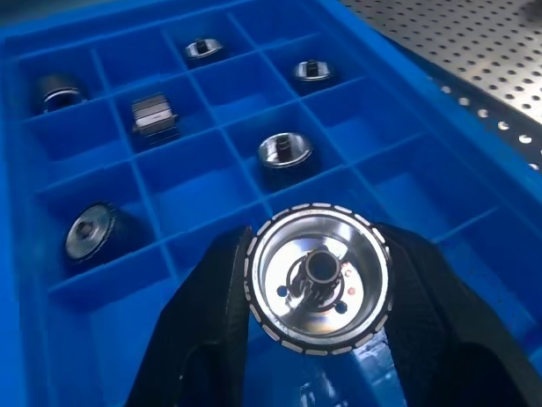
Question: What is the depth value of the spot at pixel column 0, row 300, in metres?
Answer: It's 0.124 metres away.

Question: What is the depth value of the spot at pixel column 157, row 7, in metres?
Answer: It's 0.232 metres away.

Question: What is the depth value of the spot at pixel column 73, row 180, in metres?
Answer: It's 0.173 metres away.

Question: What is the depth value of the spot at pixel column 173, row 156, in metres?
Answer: It's 0.190 metres away.

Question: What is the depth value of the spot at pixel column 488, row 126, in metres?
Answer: It's 0.255 metres away.

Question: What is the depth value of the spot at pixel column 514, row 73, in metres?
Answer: It's 0.297 metres away.

